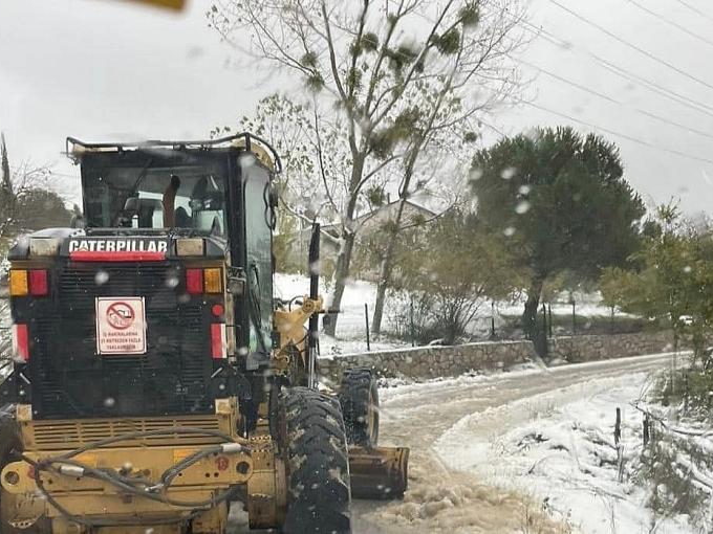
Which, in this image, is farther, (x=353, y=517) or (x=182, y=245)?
(x=353, y=517)

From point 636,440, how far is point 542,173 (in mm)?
14542

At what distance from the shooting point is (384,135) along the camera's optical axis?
578 inches

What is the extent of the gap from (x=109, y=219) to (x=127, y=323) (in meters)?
1.09

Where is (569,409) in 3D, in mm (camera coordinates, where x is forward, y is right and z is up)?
(10383, 2956, -1983)

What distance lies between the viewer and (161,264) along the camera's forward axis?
364 centimetres

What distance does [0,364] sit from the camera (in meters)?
7.15

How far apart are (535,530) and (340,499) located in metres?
1.84

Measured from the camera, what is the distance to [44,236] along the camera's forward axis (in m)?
3.61

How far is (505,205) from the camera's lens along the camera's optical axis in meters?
20.9

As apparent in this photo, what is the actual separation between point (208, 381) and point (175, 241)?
2.32 ft

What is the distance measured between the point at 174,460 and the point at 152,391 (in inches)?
14.0

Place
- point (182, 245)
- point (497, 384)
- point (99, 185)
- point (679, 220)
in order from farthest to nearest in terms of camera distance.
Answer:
point (497, 384), point (679, 220), point (99, 185), point (182, 245)

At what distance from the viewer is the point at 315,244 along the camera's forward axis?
5.22 m

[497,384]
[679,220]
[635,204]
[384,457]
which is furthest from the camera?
[635,204]

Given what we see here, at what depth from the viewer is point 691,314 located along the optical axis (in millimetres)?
9823

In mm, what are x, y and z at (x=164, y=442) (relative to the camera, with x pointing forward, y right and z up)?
(3669, -926, -846)

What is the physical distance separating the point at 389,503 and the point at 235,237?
2.42 m

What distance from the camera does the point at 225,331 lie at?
381cm

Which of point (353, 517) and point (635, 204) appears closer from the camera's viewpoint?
point (353, 517)

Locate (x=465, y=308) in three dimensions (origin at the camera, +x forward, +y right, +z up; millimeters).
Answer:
(17462, 2519, -961)

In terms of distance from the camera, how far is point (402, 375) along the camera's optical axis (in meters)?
14.7

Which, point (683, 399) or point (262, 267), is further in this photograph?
point (683, 399)
